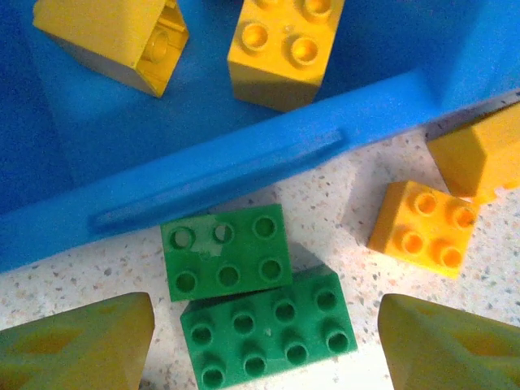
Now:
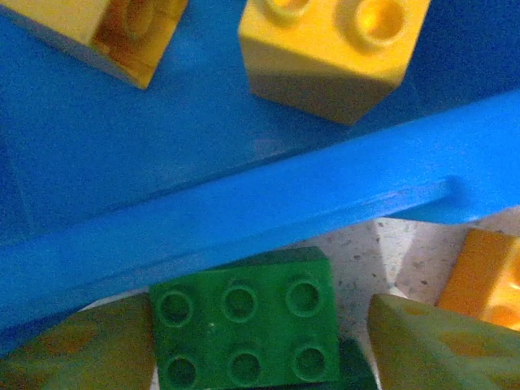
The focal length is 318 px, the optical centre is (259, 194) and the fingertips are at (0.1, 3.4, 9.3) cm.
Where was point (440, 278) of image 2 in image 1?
[371, 218]
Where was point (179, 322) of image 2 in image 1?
[184, 247]
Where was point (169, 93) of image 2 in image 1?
[176, 98]
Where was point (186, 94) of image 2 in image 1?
[188, 99]
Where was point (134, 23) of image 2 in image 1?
[156, 52]
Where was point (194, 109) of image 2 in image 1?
[194, 109]
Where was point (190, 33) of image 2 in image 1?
[189, 59]
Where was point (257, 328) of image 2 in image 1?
[234, 250]
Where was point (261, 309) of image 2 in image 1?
[237, 236]
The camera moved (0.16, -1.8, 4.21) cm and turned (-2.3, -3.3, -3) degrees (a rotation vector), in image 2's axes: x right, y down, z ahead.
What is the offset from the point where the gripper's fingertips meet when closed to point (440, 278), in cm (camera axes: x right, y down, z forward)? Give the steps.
Match in image 1: (371, 218)
Lens distortion: small
Corrected for the turn = (371, 218) rotated by (2.3, 3.3, 3) degrees = (391, 212)
Disparity in y = 212 − 278 = -66 px
Pixels from centre = 212 − 194 = 18 px
Depth = (focal length × move down − pixels from centre × move ahead) ÷ disparity = (318 × (-1.8) − 18 × 4.21) ÷ (-66) = (-572.4 − 75.78) ÷ (-66) = -648.18 ÷ (-66) = 9.8 cm
Right of the camera = (x − centre x) × depth ÷ focal length = (440 − 259) × 9.8 ÷ 318 = 5.6 cm
Down from the camera = (y − centre y) × depth ÷ focal length = (278 − 194) × 9.8 ÷ 318 = 2.6 cm
From the fingertips = (right, down, depth) − fingertips = (5.6, 2.6, 9.8) − (0.1, 3.4, 9.3) = (5.5, -0.8, 0.5) cm
Is that point where the fingertips would close? no
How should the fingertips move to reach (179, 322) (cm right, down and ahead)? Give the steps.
Match in image 1: (184, 247)
Lens distortion: small
Corrected for the turn = (184, 247) rotated by (2.3, 3.3, 3) degrees = (201, 230)
Disparity in y = 230 − 322 = -92 px
Pixels from centre = 230 − 194 = 36 px
Depth = (focal length × move down − pixels from centre × move ahead) ÷ disparity = (318 × (-1.8) − 36 × 4.21) ÷ (-92) = (-572.4 − 151.56) ÷ (-92) = -723.96 ÷ (-92) = 7.9 cm
Right of the camera = (x − centre x) × depth ÷ focal length = (179 − 259) × 7.9 ÷ 318 = -2.0 cm
Down from the camera = (y − centre y) × depth ÷ focal length = (322 − 194) × 7.9 ÷ 318 = 3.2 cm
From the fingertips = (right, down, depth) − fingertips = (-2.0, 3.2, 7.9) − (0.1, 3.4, 9.3) = (-2.1, -0.2, -1.4) cm
Is that point where the fingertips would close? maybe
